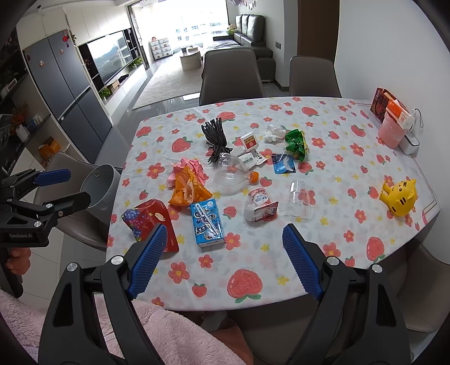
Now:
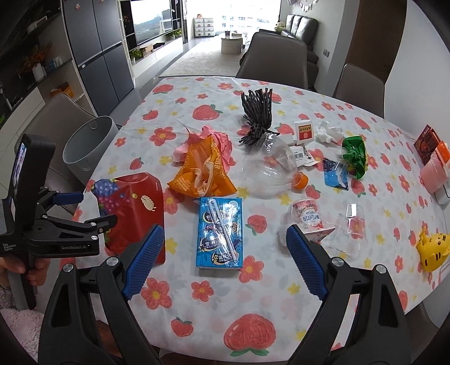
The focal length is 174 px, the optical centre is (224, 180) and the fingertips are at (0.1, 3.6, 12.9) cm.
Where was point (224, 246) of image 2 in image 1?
[209, 228]
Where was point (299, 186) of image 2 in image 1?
[253, 181]
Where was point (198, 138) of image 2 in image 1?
[179, 168]
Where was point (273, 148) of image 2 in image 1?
[229, 161]
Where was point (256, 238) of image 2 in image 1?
[231, 221]
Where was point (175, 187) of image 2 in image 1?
[174, 202]
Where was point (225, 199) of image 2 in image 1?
[205, 201]
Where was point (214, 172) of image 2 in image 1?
[194, 187]
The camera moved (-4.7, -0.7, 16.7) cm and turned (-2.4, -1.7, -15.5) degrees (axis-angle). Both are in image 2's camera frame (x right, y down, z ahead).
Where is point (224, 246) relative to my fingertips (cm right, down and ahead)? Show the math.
Match in image 1: (209, 228)
Lens distortion: small
Corrected for the turn = (209, 228) rotated by (2.4, 1.7, 15.5) degrees = (203, 215)
Parallax in y = 215 - 246 = -31 px
Pixels from centre = 215 - 180 = 35 px
Depth = (focal length × move down - pixels from centre × move ahead) / parallax = (174 × (-0.7) - 35 × 16.7) / (-31) = (-121.8 - 584.5) / (-31) = -706.3 / (-31) = 22.8 cm
Right of the camera ≈ -0.1 cm
Down from the camera ≈ 9.1 cm
Offset = (right, down, depth) - fingertips = (-0.1, 9.1, 22.8) - (0.1, 3.6, 12.9) = (-0.2, 5.5, 9.9) cm
Between the fingers? no
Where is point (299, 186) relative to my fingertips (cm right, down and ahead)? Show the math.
Match in image 1: (253, 181)
Lens distortion: too large to triangulate
Depth ≈ 30.5 cm
Right of the camera ≈ 14.0 cm
Down from the camera ≈ 1.1 cm
Offset = (right, down, depth) - fingertips = (14.0, 1.1, 30.5) - (0.1, 3.6, 12.9) = (13.9, -2.5, 17.6) cm
Between the fingers? no
